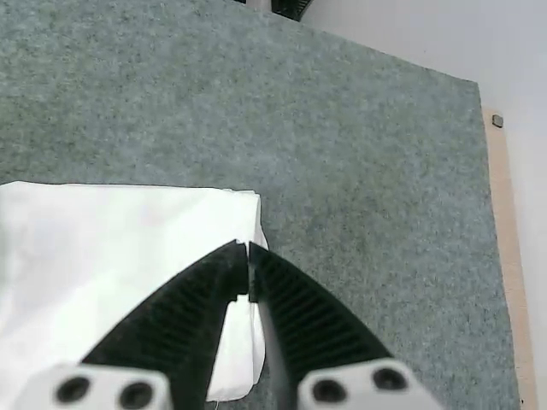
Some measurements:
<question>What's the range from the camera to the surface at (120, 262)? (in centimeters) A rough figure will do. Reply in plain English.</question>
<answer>The estimated depth of the surface at (120, 262) from the camera is 25 cm.</answer>
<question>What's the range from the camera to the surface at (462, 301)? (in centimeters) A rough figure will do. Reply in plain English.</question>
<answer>The estimated depth of the surface at (462, 301) from the camera is 37 cm.</answer>
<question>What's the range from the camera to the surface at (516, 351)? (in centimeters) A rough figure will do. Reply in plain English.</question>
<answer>The estimated depth of the surface at (516, 351) from the camera is 38 cm.</answer>
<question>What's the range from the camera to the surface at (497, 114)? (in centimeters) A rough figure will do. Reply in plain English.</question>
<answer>The estimated depth of the surface at (497, 114) from the camera is 46 cm.</answer>
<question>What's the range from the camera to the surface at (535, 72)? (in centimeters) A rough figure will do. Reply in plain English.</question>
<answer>The estimated depth of the surface at (535, 72) from the camera is 45 cm.</answer>
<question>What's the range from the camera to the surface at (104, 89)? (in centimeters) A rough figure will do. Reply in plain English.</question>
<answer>The estimated depth of the surface at (104, 89) from the camera is 29 cm.</answer>
